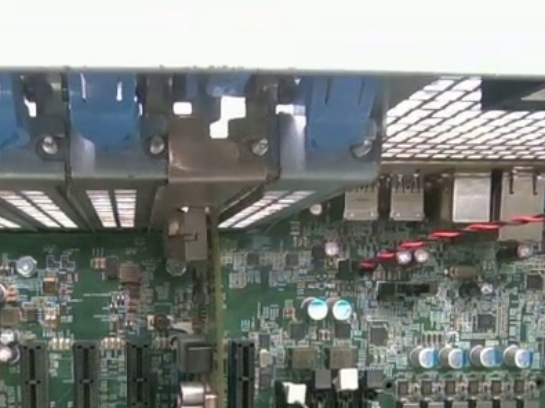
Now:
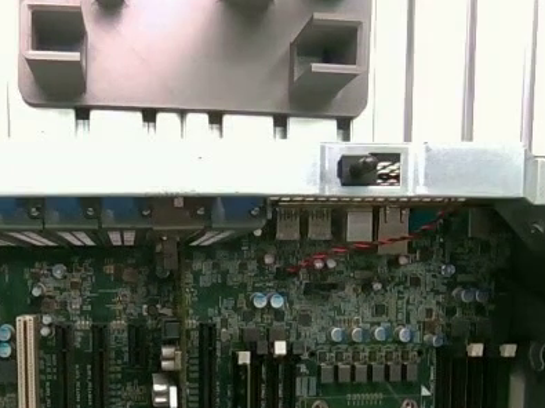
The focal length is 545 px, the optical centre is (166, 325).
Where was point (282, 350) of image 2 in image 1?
[352, 383]
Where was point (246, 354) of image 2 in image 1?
[299, 389]
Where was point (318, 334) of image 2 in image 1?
[396, 356]
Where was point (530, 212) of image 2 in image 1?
out of view
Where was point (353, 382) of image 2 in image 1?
out of view
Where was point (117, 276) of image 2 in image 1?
[111, 273]
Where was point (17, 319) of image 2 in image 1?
out of view
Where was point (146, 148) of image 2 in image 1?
out of view
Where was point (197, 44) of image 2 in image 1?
out of view
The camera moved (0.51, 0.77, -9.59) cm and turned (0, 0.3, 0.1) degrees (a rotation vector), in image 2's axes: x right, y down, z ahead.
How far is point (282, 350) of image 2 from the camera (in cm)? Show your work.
Same point in image 1: (352, 383)
Lens distortion: small
With the camera's turn undone = (352, 383) rotated by (0, -0.3, -0.1) degrees = (349, 383)
Parallax in x = 349 − 282 = 67 px
Pixels from centre = 349 − 166 = 183 px
Depth = (focal length × move right − pixels from centre × move ahead) ÷ parallax = (545 × 0.51 − 183 × (-9.59)) ÷ 67 = (277.95 − (-1754.97)) ÷ 67 = 2032.92 ÷ 67 = 30.3 cm
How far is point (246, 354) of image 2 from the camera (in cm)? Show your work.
Same point in image 1: (299, 389)
Lens distortion: small
With the camera's turn undone = (299, 389) rotated by (0, -0.3, -0.1) degrees = (296, 389)
Parallax in x = 296 − 246 = 50 px
Pixels from centre = 296 − 166 = 130 px
Depth = (focal length × move right − pixels from centre × move ahead) ÷ parallax = (545 × 0.51 − 130 × (-9.59)) ÷ 50 = (277.95 − (-1246.7)) ÷ 50 = 1524.65 ÷ 50 = 30.5 cm
